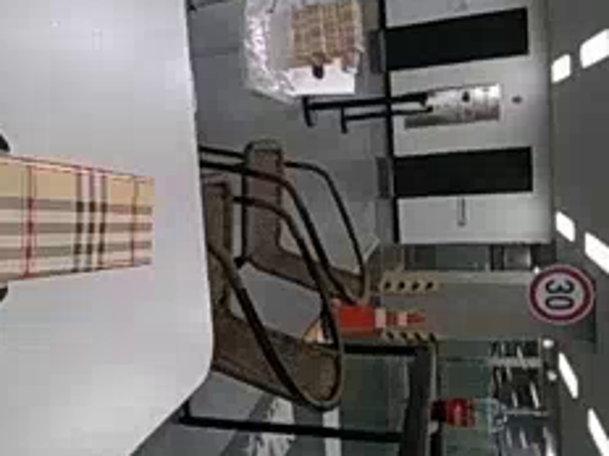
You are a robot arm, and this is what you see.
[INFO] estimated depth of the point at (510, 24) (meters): 9.66
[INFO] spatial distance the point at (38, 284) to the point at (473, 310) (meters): 7.91
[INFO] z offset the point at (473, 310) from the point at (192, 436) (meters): 5.40
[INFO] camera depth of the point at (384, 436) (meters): 2.03
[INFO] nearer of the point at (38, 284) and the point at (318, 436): point at (38, 284)
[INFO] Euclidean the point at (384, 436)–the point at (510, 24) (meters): 9.17
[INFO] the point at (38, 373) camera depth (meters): 0.31
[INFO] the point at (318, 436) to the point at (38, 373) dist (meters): 1.89
